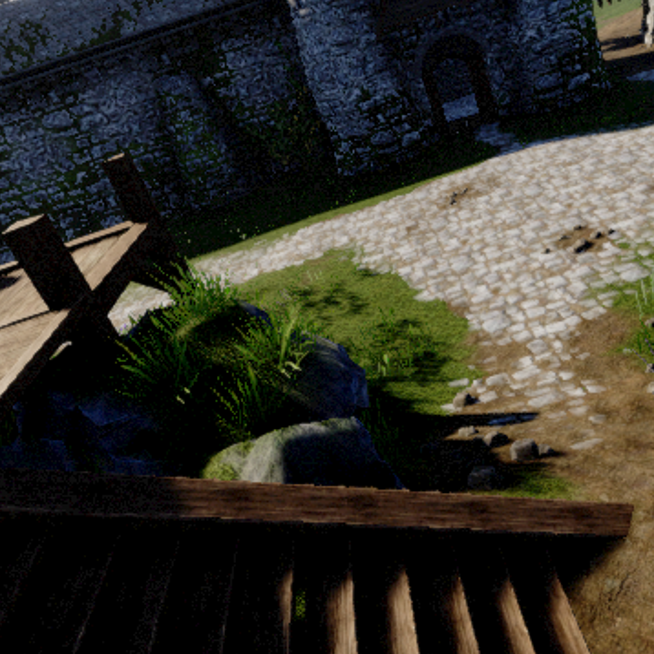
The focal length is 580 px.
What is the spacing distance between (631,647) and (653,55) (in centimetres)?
3013

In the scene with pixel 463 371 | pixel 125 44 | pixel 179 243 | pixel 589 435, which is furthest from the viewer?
pixel 125 44

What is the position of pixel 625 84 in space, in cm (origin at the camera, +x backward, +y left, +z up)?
(-2166, -1245, 1006)

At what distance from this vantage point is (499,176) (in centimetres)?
1692

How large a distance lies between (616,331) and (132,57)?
23.6 metres

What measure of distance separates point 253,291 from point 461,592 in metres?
12.6

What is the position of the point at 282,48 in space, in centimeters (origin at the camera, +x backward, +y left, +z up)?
(-2466, 194, 1226)

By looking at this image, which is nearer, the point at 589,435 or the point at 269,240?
the point at 589,435

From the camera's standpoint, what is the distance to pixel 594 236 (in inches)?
462

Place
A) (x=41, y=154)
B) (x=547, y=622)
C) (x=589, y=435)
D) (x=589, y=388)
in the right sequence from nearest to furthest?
(x=547, y=622) < (x=589, y=435) < (x=589, y=388) < (x=41, y=154)

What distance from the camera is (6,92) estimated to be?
25.4m

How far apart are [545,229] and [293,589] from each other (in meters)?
11.0

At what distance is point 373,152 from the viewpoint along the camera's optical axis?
22.8m

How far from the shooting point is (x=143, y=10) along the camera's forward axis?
23.6 metres

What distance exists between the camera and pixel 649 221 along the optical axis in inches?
453

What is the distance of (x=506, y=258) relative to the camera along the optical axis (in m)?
12.5

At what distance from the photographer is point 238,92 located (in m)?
25.7

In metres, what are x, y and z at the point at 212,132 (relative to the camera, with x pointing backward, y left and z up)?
(-25.52, 4.87, 8.58)

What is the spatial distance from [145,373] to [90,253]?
136 inches

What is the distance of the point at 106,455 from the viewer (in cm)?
632

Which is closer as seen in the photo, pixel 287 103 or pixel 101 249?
pixel 101 249

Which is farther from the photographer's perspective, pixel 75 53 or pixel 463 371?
pixel 75 53

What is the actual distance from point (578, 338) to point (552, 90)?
54.7ft
